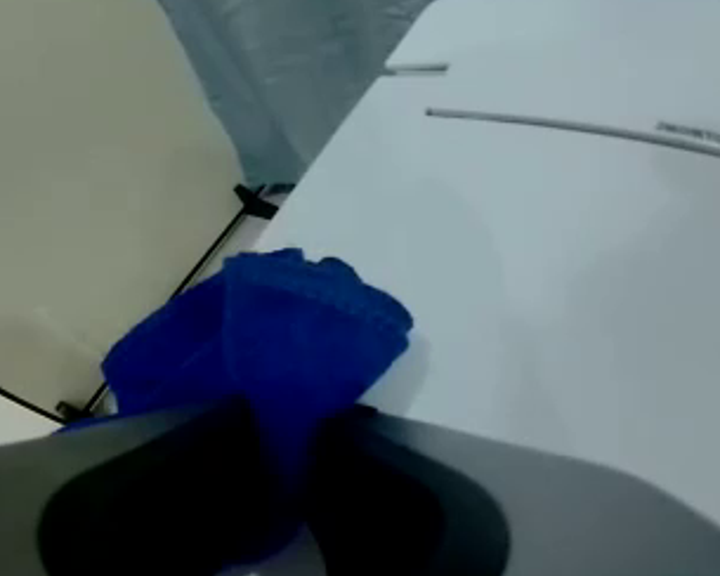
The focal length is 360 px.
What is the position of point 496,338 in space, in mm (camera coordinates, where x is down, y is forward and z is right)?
(17, 120, 45)

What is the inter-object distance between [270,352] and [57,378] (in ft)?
2.88

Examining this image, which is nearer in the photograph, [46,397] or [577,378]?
[577,378]

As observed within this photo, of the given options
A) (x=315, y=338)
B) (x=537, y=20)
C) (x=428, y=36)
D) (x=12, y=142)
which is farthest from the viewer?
(x=12, y=142)

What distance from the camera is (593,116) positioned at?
0.15 m

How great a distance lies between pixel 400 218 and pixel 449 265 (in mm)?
32

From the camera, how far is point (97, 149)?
55.7cm

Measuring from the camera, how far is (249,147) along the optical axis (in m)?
0.82

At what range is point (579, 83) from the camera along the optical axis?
15.9cm

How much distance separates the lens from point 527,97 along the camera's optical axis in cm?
16.5

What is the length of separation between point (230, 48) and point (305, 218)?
2.203ft

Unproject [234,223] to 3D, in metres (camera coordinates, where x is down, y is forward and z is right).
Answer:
(-0.178, 0.941, -0.349)

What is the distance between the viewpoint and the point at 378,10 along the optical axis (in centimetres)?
39.6

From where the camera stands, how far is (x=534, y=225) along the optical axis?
134mm

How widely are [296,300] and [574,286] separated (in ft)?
0.31

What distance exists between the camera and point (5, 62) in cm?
34.1

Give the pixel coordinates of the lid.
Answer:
(659, 310)

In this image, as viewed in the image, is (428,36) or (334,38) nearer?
(428,36)
